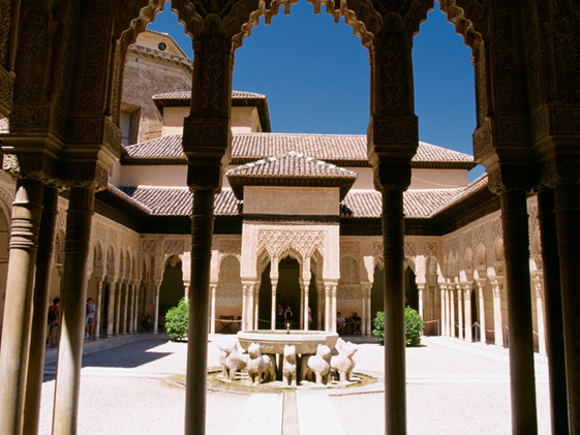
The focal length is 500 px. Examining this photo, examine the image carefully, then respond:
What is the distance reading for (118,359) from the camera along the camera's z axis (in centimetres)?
1311

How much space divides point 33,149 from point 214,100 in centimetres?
157

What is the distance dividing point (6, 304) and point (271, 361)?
6.19 meters

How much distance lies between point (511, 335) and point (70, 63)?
441 cm

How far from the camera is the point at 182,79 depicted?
33753mm

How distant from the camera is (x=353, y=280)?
959 inches

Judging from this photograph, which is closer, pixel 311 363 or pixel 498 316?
pixel 311 363

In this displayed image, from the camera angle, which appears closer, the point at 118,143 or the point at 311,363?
the point at 118,143

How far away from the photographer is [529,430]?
156 inches

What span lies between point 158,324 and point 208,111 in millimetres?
22815

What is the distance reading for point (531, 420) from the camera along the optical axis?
397cm

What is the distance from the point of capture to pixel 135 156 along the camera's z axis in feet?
80.5

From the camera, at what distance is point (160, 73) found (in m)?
32.7

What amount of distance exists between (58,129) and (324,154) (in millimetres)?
22214

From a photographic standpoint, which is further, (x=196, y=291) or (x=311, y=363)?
(x=311, y=363)

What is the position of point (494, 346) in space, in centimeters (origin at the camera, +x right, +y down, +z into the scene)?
(689, 435, 1701)

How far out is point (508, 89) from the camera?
4.41 m

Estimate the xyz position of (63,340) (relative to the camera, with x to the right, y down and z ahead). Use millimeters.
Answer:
(-1877, 1020, 4128)

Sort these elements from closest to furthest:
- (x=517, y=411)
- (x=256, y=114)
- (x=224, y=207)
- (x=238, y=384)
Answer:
(x=517, y=411), (x=238, y=384), (x=224, y=207), (x=256, y=114)

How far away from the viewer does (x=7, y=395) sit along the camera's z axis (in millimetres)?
3710

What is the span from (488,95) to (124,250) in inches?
700

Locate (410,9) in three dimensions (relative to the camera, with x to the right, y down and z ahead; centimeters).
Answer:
(109, -187, 455)

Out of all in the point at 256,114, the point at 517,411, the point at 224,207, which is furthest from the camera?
the point at 256,114
